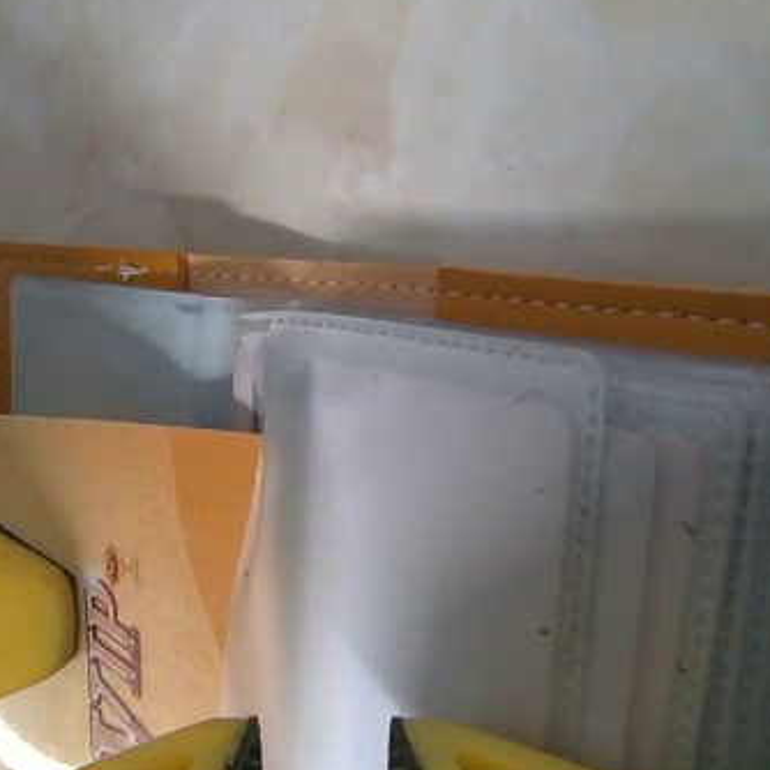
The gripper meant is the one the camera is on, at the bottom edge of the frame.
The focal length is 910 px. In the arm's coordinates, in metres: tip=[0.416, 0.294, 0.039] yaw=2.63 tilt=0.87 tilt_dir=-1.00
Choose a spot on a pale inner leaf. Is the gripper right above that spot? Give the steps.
Pale inner leaf: at (393, 524)
Spot straight below the gripper: (384, 737)
Gap right in the image: about 0.002 m
Gap up in the image: about 0.024 m
Image right, in the arm's axes = (cos(yaw), sin(yaw)) = (cos(2.63), sin(2.63)) = (-0.872, 0.490)
Image up, in the arm's axes = (-sin(yaw), cos(yaw)) = (-0.490, -0.872)
Move = gap right * image right + gap up * image up = 0.002 * (-0.872, 0.490) + 0.024 * (-0.490, -0.872) = (-0.014, -0.020) m
Target = tip + move = (0.416, 0.294) + (-0.014, -0.020) = (0.402, 0.274) m
Length of the move = sqrt((-0.014)^2 + (-0.020)^2) = 0.024 m
Lined up (within 0.02 m)? 0.024 >= 0.02, so no
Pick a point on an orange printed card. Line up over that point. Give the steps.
Orange printed card: at (148, 595)
Spot straight below the gripper: (384, 737)
Gap right in the image: about -0.039 m
Gap up in the image: about 0.009 m
Image right, in the arm's axes = (cos(yaw), sin(yaw)) = (cos(2.63), sin(2.63)) = (-0.872, 0.490)
Image up, in the arm's axes = (-sin(yaw), cos(yaw)) = (-0.490, -0.872)
Move = gap right * image right + gap up * image up = -0.039 * (-0.872, 0.490) + 0.009 * (-0.490, -0.872) = (0.030, -0.027) m
Target = tip + move = (0.416, 0.294) + (0.030, -0.027) = (0.446, 0.267) m
Length of the move = sqrt(0.030^2 + (-0.027)^2) = 0.040 m
Lined up before moving (within 0.02 m)? 0.040 >= 0.02, so no
